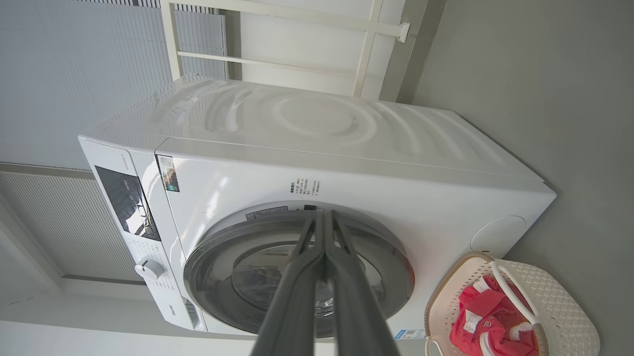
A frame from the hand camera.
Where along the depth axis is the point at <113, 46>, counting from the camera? ~1.069 metres
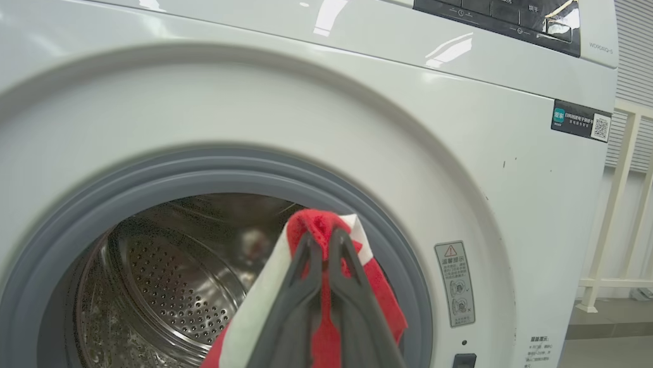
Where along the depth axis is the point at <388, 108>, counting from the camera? ~0.255 metres
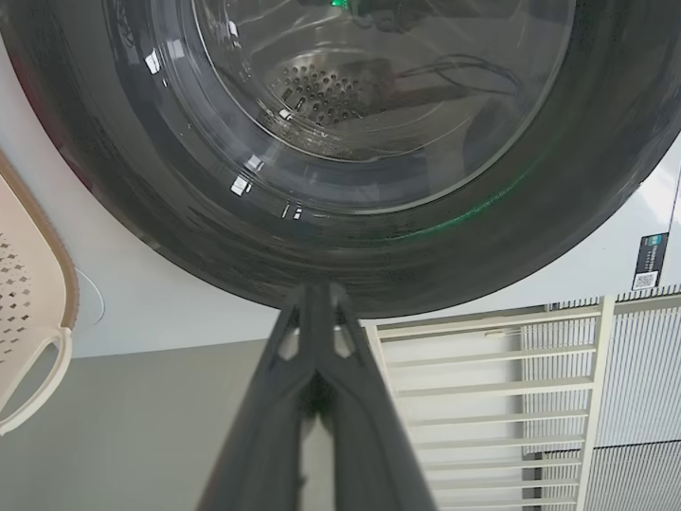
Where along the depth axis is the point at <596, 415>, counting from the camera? ~1.807 metres
